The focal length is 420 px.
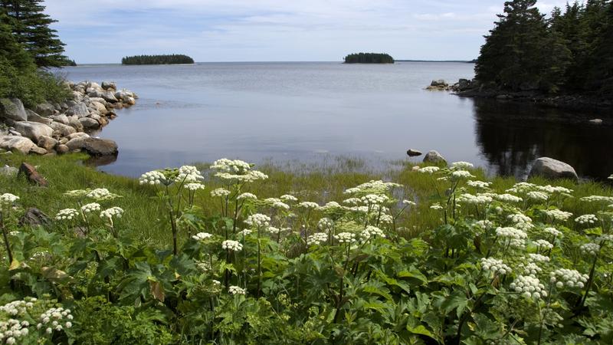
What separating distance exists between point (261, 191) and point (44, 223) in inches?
289

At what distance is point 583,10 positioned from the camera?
2808 inches

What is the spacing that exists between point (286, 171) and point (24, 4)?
3750 centimetres

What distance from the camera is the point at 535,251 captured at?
17.9 ft

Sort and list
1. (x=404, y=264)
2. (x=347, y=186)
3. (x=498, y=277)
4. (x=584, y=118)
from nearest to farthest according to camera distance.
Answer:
(x=498, y=277), (x=404, y=264), (x=347, y=186), (x=584, y=118)

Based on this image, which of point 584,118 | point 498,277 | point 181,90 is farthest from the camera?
point 181,90

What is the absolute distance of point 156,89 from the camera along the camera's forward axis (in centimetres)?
7481

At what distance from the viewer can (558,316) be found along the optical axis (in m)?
3.58

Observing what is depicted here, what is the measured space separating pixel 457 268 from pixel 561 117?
42234 mm

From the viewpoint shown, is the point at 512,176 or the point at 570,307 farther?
the point at 512,176

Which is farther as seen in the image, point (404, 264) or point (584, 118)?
point (584, 118)

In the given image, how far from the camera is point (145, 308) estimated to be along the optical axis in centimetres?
430

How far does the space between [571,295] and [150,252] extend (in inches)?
198

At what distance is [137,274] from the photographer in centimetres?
418

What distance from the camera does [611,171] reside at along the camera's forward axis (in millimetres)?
21203

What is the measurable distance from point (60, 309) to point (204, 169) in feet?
54.6

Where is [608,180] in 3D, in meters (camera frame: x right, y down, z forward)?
(13.96, 0.37, 19.62)

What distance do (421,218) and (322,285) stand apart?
7.80 m

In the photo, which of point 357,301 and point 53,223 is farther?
point 53,223

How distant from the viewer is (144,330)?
3809 millimetres

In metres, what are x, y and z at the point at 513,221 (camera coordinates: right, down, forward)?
(2.42, 0.58, 4.95)

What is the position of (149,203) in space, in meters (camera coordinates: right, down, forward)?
(-4.38, 0.87, 11.86)

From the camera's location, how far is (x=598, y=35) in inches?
2238
